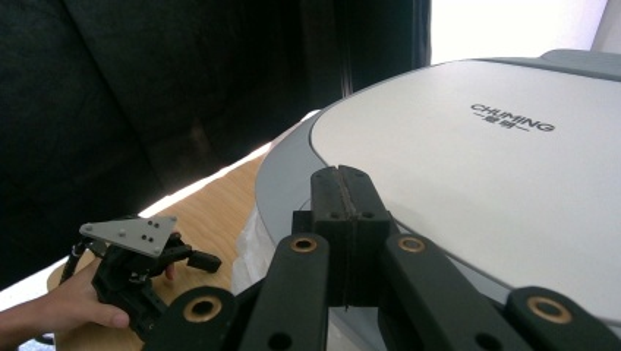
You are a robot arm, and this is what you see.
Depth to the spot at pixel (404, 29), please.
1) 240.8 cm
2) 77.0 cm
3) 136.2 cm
3)
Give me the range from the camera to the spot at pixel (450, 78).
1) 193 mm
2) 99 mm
1)
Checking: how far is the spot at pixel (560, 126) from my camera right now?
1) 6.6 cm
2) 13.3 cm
2)
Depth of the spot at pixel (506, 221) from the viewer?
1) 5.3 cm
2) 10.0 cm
2)
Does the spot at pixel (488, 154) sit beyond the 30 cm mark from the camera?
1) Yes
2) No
2)
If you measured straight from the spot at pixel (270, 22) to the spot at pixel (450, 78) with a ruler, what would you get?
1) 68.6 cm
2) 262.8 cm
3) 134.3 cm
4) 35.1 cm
3)
